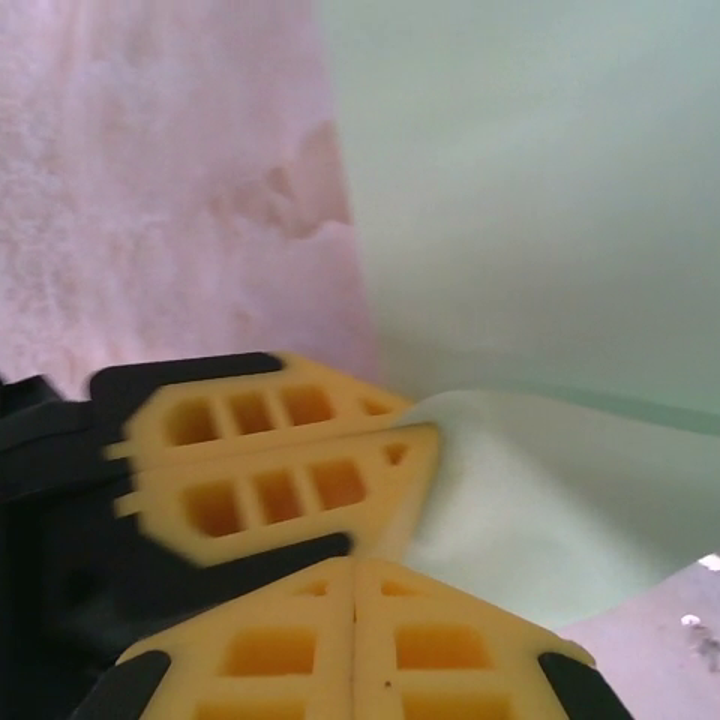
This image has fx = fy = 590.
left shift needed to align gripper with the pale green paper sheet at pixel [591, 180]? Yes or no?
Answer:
No.
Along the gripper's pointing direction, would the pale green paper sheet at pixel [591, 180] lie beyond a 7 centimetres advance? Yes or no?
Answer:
No.
